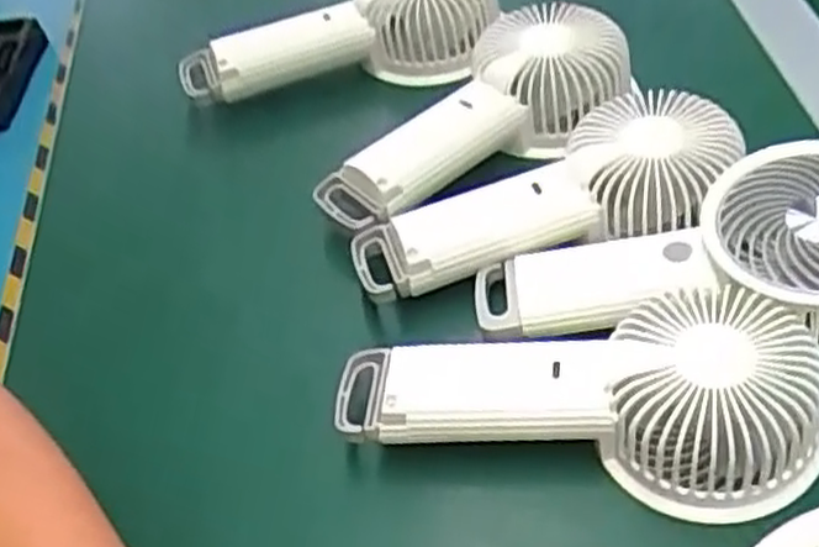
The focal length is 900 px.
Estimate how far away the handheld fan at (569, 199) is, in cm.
40.8
